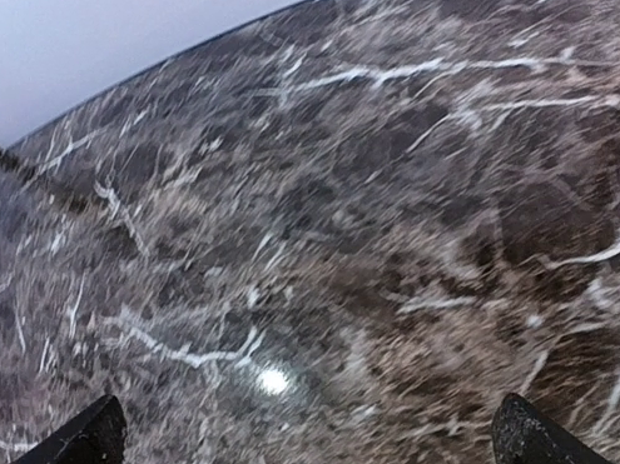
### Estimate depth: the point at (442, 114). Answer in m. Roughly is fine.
0.30 m

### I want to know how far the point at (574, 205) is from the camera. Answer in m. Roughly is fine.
0.24 m

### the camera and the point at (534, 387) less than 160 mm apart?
nope

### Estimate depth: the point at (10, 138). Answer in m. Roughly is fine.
0.73 m

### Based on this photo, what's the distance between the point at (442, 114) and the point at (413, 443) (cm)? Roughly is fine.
23 cm

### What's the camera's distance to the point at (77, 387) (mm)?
373 mm

